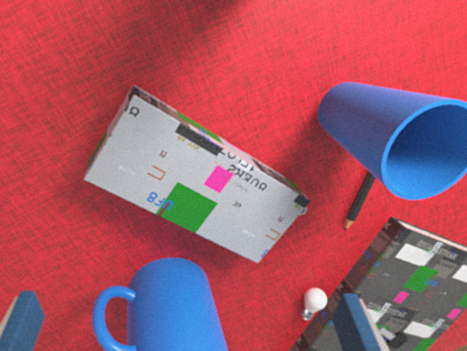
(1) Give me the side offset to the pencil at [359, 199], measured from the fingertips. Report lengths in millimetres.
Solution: For the pencil at [359, 199]: 166 mm to the right.
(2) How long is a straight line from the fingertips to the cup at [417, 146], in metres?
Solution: I'd put it at 0.226 m.
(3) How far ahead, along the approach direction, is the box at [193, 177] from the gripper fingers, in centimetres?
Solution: Roughly 14.8 cm ahead of the tips.
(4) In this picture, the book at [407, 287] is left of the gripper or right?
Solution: Right.
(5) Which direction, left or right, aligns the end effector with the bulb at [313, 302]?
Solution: The answer is right.
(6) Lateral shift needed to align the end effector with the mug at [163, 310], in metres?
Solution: 0.019 m to the left, approximately.
